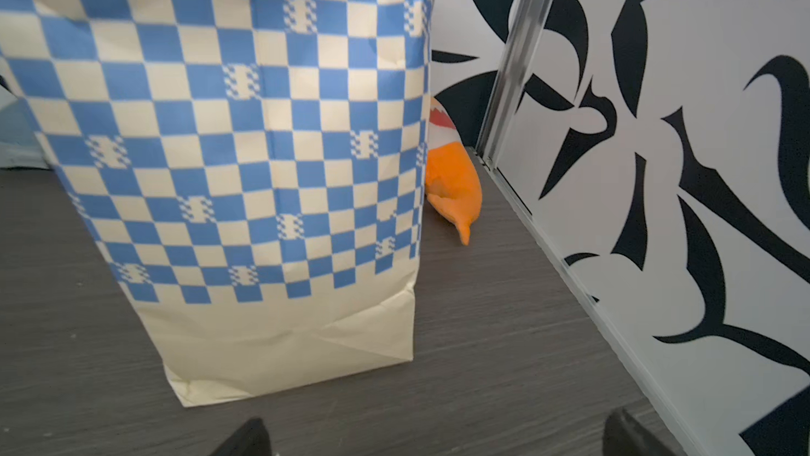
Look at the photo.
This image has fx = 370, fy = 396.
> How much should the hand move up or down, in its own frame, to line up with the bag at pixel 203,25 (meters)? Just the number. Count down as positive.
-0.086
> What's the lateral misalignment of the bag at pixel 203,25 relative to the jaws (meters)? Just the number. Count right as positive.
-0.083
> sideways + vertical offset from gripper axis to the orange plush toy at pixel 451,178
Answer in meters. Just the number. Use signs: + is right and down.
(0.008, 0.065)
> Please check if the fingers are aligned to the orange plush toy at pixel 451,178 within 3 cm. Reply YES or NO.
NO
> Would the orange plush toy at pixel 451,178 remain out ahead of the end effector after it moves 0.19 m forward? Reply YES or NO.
YES
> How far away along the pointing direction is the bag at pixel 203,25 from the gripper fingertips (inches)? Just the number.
3.1
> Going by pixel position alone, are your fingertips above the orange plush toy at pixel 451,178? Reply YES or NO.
NO
